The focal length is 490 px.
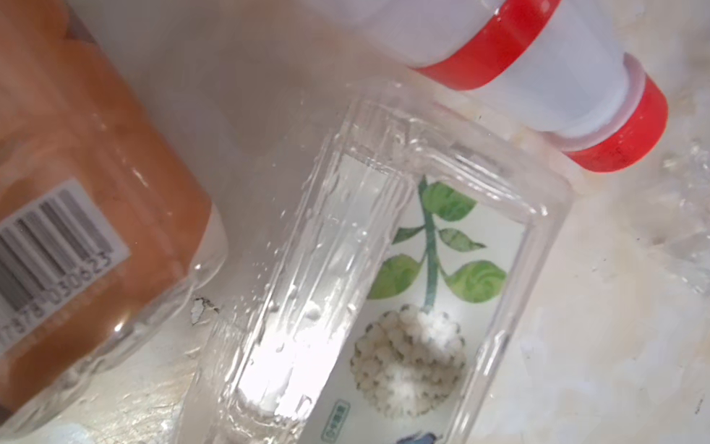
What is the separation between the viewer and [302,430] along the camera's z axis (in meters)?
0.092

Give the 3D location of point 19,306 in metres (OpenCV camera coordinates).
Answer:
(-0.048, 0.011, 0.066)

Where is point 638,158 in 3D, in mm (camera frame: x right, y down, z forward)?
(85, -18, 153)

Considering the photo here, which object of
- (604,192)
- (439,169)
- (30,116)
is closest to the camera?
(30,116)

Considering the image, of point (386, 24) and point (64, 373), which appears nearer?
point (64, 373)

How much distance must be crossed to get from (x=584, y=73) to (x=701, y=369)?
0.154 metres

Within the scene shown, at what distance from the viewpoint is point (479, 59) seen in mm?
116

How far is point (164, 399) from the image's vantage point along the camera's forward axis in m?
0.139

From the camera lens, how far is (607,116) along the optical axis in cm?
14.1

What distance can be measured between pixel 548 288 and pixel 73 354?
0.517 feet

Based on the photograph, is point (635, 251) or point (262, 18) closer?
point (262, 18)

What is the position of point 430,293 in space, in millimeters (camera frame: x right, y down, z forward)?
(14, 13, 95)

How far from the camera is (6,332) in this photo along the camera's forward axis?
66 mm

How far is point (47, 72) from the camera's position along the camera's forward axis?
71 millimetres

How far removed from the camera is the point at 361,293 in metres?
0.091

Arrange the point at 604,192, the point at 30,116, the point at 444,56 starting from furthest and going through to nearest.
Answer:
1. the point at 604,192
2. the point at 444,56
3. the point at 30,116

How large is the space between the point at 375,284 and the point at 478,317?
0.94 inches

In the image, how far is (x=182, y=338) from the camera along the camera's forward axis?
0.139 metres

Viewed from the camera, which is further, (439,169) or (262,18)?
(262,18)

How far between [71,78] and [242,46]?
6.3cm

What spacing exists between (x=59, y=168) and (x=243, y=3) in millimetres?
79

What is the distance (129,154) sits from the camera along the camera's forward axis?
0.256 feet

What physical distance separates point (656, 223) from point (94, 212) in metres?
0.197
